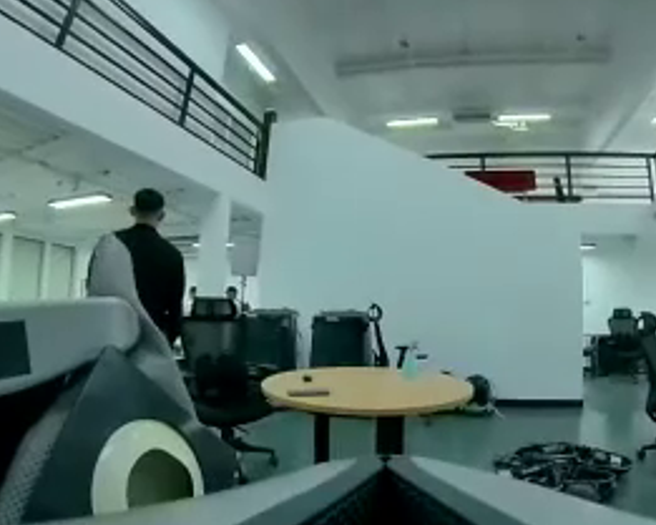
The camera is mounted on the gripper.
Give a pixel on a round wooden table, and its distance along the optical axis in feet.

(343, 390), 5.0 feet

